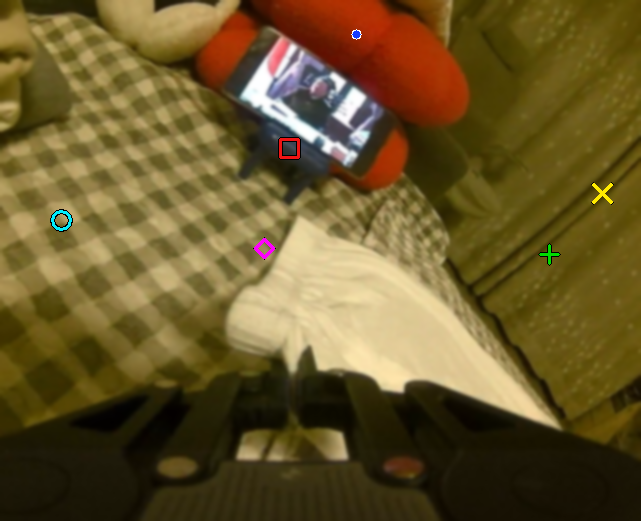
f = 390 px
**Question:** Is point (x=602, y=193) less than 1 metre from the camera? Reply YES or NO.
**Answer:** NO

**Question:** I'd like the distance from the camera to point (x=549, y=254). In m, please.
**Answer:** 1.760 metres

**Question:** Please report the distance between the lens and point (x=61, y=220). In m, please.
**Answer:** 0.190 metres

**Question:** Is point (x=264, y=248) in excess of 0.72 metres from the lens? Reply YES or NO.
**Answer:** NO

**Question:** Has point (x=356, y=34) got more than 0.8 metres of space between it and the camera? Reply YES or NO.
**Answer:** NO

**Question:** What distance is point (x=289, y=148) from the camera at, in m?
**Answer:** 0.334 metres

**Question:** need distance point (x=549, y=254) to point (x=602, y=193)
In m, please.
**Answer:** 0.441 metres

